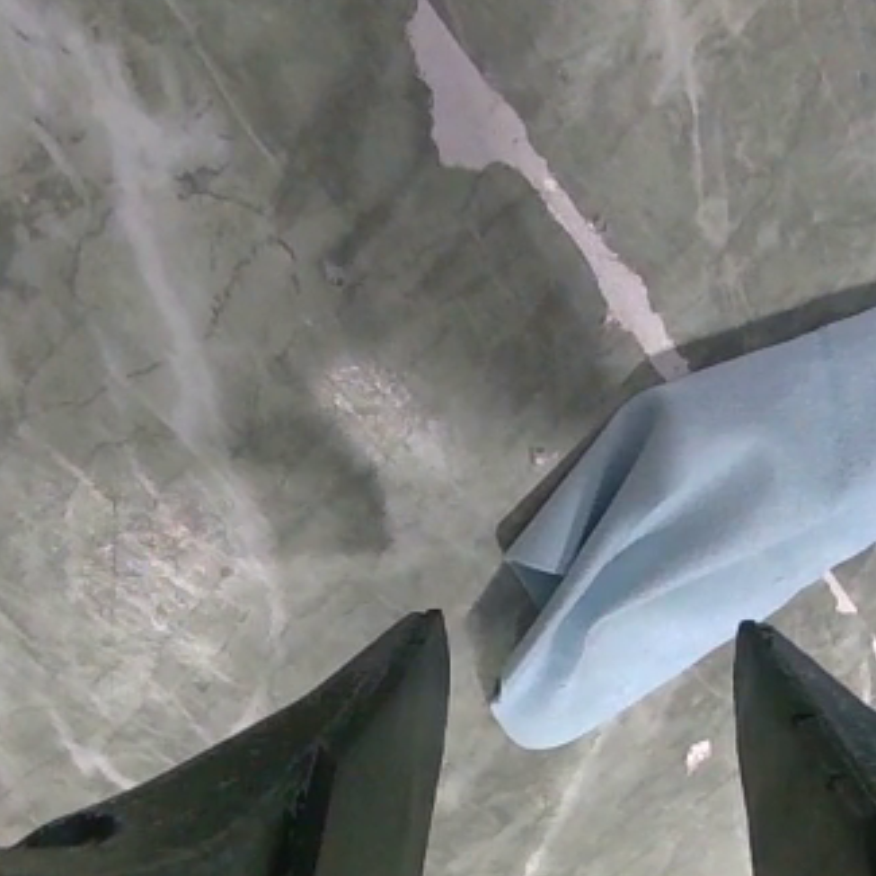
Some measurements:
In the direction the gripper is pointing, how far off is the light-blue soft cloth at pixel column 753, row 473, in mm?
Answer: 27 mm
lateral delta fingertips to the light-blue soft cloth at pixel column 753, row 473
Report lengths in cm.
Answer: 2.2 cm right
